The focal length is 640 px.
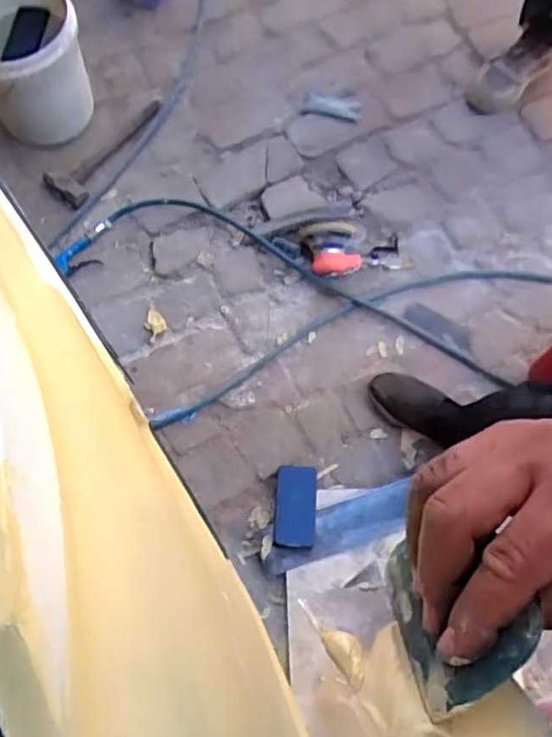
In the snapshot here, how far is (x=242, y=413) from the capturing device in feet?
4.099

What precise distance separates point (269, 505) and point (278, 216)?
63.1 cm

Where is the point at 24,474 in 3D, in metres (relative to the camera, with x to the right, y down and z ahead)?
(-0.169, 0.071, 0.417)

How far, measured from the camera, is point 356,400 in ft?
4.119

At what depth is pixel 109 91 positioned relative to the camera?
5.019ft

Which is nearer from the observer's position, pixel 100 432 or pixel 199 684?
pixel 199 684

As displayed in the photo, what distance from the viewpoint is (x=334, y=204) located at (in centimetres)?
141.8

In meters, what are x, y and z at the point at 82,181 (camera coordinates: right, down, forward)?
(-0.423, -0.407, 1.397)

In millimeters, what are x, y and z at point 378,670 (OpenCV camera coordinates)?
(46, 136, 282)

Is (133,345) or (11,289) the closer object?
(11,289)

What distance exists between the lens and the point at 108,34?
1536mm

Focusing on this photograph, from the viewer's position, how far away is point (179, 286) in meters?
1.352

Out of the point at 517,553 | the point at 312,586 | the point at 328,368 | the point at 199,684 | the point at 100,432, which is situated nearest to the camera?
the point at 517,553

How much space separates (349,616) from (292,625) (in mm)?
828

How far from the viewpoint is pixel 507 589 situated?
0.826 ft

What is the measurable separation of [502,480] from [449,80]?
1461 millimetres

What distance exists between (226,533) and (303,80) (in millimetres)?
1019

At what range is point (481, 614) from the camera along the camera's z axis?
256 mm

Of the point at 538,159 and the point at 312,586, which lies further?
the point at 538,159

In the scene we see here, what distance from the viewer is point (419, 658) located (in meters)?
0.283

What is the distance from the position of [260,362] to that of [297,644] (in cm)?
53.2

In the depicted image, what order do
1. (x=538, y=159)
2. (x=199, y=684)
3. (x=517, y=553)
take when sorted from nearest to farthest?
(x=517, y=553) → (x=199, y=684) → (x=538, y=159)

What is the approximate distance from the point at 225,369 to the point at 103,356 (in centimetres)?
63.8
